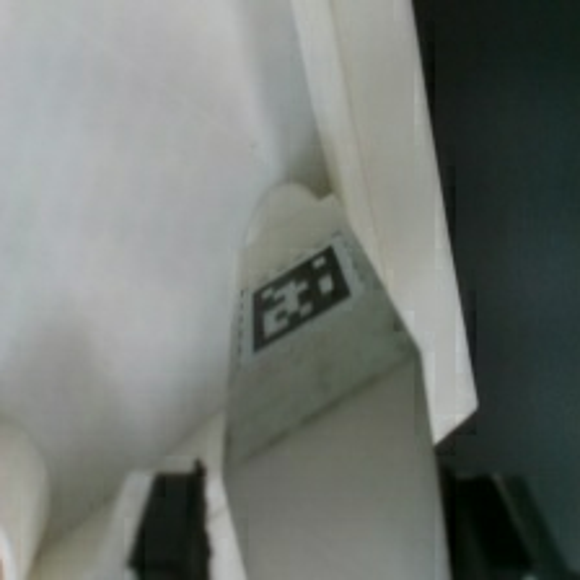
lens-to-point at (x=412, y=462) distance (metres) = 0.066
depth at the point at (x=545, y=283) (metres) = 0.167
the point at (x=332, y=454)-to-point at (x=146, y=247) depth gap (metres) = 0.077
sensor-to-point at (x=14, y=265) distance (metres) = 0.136
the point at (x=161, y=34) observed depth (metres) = 0.130
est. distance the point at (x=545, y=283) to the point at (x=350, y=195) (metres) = 0.097
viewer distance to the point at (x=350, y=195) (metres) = 0.122
